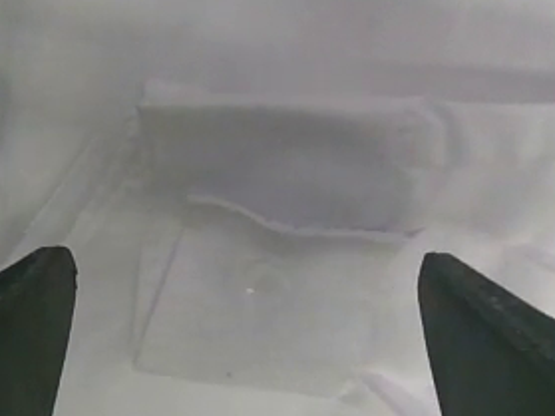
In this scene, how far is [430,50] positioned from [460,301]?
0.254 feet

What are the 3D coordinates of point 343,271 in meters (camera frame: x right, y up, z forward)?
(0.017, -0.017, 0.208)

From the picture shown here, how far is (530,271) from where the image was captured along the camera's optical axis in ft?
0.647

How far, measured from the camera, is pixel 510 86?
18.2 cm

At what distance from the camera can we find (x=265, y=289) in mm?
215

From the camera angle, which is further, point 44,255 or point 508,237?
point 508,237

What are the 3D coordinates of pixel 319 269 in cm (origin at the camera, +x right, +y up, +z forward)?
(1.1, -1.6, 20.9)

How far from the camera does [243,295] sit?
21.8cm

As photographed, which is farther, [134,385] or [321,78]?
[134,385]

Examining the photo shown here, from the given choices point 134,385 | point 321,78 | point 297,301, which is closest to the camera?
point 321,78

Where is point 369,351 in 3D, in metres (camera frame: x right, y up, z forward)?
(0.025, -0.039, 0.216)

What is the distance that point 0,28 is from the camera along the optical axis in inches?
7.91

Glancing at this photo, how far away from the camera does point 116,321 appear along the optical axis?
229mm

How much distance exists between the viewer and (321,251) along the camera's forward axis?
20.7 centimetres

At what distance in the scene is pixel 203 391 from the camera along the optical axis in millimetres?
233

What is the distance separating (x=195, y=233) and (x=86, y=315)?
0.046 meters

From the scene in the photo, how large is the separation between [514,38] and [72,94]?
4.39 inches

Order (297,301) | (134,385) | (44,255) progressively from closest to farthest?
(44,255) < (297,301) < (134,385)

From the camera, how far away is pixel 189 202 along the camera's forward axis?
0.208 m

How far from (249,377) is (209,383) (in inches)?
0.50

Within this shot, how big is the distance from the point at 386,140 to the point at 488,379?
9.1 cm

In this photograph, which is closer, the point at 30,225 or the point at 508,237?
the point at 508,237
